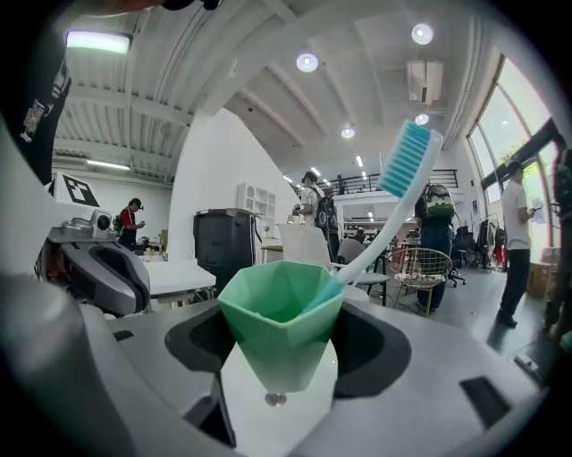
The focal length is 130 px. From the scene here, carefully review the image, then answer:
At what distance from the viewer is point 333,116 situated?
14.013ft

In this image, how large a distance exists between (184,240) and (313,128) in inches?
241.91

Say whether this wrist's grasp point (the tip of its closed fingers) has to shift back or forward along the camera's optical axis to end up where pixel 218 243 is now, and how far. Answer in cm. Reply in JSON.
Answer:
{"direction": "forward", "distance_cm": 108.0}

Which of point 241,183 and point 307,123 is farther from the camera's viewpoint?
point 307,123

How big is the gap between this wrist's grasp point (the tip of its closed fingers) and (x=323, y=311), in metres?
0.049

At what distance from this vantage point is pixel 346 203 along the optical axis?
541.0 centimetres

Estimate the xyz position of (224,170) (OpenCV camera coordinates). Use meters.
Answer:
(-1.213, -1.167, 2.406)

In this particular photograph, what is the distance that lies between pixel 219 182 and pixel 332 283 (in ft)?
9.084

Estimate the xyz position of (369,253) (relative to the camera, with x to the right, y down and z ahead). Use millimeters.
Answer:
(45, 13, 66)

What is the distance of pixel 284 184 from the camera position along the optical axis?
393.1 centimetres

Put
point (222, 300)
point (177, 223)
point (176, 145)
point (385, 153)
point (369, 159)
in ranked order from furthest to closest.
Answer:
point (369, 159), point (385, 153), point (176, 145), point (177, 223), point (222, 300)

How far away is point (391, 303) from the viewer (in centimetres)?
128.9

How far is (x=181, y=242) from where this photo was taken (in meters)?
1.218

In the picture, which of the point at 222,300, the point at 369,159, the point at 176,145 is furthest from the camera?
the point at 369,159

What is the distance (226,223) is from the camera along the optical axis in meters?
1.214

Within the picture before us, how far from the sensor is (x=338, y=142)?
16.608 ft

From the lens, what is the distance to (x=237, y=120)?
2.524 metres

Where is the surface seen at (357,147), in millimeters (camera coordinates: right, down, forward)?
(3089, -3552, 4891)

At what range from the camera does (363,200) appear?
5.042 metres

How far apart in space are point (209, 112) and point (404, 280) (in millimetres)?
2682

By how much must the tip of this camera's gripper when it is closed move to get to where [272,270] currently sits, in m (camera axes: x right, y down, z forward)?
(-0.005, -0.018, 0.007)

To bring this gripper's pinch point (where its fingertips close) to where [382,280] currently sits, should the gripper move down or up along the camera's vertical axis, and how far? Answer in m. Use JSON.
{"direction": "down", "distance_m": 0.388}

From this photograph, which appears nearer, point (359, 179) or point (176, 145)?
point (176, 145)

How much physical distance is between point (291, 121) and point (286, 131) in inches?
19.04

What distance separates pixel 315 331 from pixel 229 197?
9.267ft

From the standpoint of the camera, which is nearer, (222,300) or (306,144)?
(222,300)

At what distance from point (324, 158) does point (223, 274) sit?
6252 millimetres
